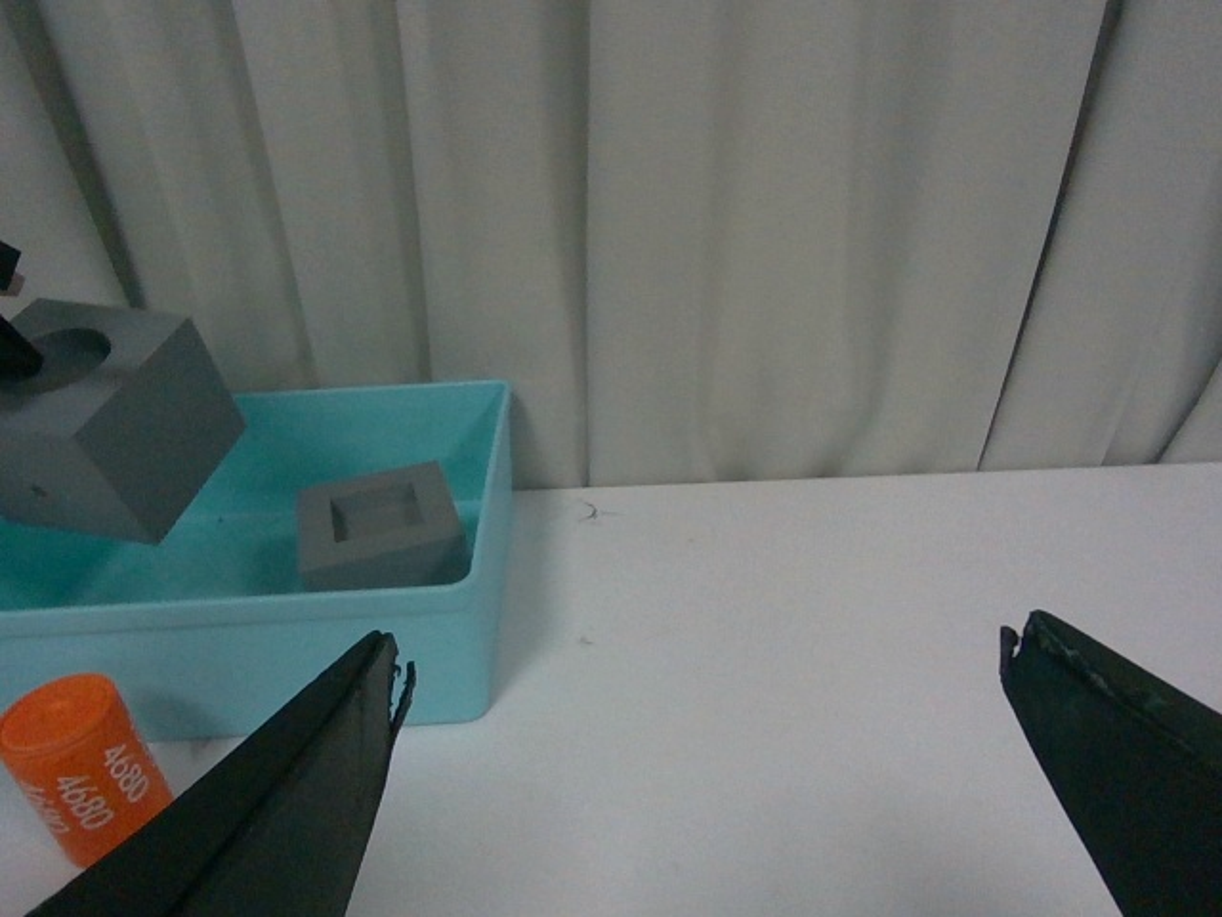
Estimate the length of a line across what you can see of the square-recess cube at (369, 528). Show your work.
Actual size ≈ 9.1 cm
Edges: (297, 535), (459, 521)
Apparent size = √((459 - 297)² + (535 - 521)²) = 163 px
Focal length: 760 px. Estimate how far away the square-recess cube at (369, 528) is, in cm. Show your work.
Depth = focal length × actual size / apparent size = 760 × 9.1 / 163 = 42.4 cm
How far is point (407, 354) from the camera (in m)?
0.549
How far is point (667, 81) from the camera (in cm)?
44.1
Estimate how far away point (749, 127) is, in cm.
47.1
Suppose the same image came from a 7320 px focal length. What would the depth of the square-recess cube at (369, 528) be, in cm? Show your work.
Depth = focal length × actual size / apparent size = 7320 × 9.1 / 163 = 408.7 cm
